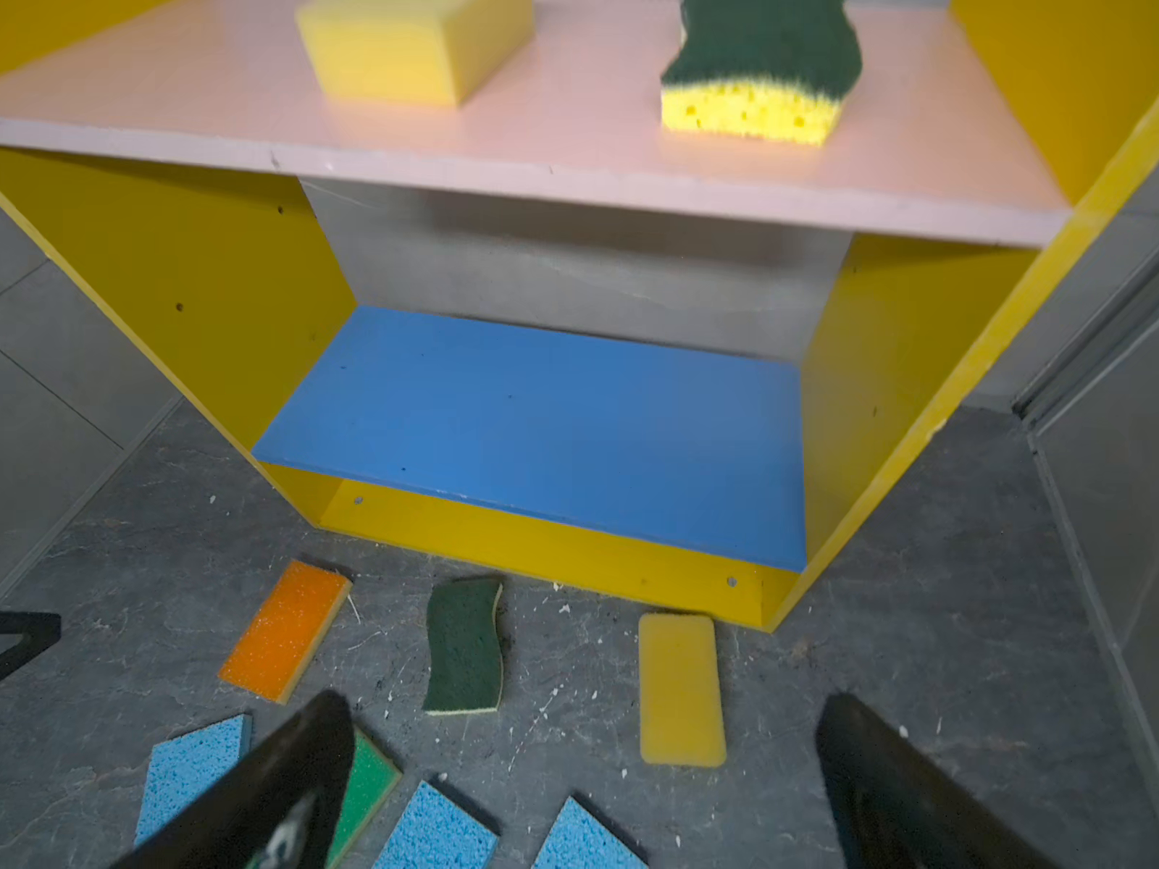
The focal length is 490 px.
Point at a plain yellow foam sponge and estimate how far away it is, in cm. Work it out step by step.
Pixel: (389, 49)
Endpoints: (308, 52), (513, 52)
Apparent size = 513 - 308 = 205 px
True size ~ 8.6 cm
Distance from the camera = focal length * true size / apparent size = 490 * 8.6 / 205 = 20.6 cm
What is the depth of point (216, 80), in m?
0.226
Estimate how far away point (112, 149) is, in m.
0.216
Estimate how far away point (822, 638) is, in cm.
46.6
